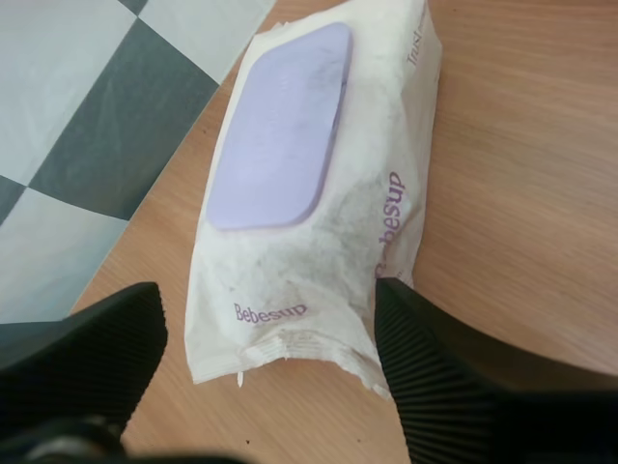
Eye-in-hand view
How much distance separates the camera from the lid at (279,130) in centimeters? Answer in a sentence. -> The lid at (279,130) is at a depth of 17.4cm.
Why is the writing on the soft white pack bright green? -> It isn't green; it's purple.
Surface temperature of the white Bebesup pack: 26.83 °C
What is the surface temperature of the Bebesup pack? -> The surface temperature of the Bebesup pack is 26.83 °C.
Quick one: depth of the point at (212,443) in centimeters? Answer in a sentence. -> The depth of the point at (212,443) is 22.8cm.
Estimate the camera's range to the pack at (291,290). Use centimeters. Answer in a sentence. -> Along the camera's viewing axis, the pack at (291,290) is 15.1cm out.
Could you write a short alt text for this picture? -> A white Bebesup pack lies on a wood-look surface between two black ridged gripper fingers.
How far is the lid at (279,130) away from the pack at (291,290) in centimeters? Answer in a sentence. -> Measured point to point, the lid at (279,130) and the pack at (291,290) are 7.4cm apart.
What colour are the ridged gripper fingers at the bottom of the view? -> The gripper fingers are black.
